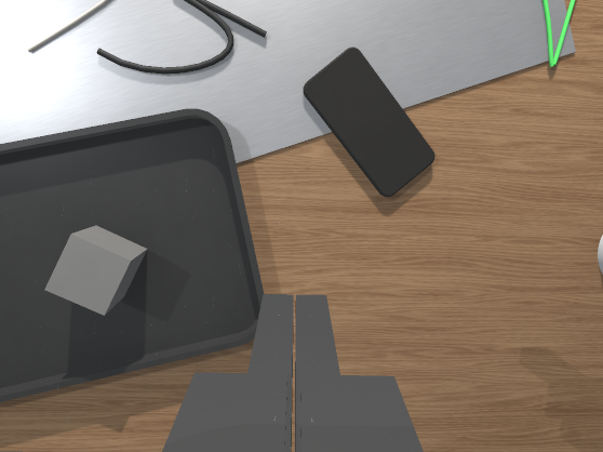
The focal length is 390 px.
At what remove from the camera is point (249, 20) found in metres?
0.365

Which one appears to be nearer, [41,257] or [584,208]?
[41,257]

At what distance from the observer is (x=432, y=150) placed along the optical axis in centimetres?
39.7

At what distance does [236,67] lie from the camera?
1.210 ft

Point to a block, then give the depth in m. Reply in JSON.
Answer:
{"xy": [95, 268], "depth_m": 0.323}

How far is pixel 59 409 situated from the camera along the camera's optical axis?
393 mm

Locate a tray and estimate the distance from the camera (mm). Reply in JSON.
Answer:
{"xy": [116, 191], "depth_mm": 367}

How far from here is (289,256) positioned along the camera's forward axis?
40.2cm

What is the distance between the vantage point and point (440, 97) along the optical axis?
1.314 ft

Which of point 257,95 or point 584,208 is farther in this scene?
point 584,208

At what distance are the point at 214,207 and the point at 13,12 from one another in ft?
0.824

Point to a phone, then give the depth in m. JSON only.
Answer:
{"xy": [369, 121], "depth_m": 0.384}

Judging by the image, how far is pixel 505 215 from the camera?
427 millimetres

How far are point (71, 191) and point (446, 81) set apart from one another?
1.263 feet

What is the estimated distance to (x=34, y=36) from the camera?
342 millimetres

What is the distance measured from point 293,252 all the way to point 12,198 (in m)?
0.272

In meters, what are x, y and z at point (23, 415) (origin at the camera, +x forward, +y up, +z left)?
(0.389, -0.191, 0.281)

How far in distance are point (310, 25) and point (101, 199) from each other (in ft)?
0.863

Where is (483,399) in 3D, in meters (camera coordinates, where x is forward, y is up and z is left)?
(0.453, -0.195, -0.204)

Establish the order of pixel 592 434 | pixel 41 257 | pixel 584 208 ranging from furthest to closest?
pixel 592 434
pixel 584 208
pixel 41 257
